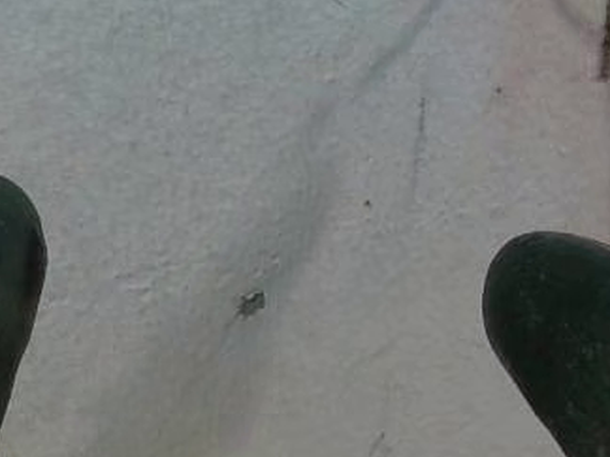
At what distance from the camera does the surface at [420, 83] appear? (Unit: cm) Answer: Approximately 20.4 centimetres.
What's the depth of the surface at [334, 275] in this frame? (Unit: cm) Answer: 21.5 centimetres.
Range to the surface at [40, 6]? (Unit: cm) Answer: I'd estimate 15.2 centimetres.
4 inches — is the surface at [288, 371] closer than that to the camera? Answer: No.
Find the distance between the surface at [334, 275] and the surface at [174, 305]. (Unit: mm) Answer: The distance is about 47 millimetres.
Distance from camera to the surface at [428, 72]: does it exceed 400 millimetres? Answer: No.
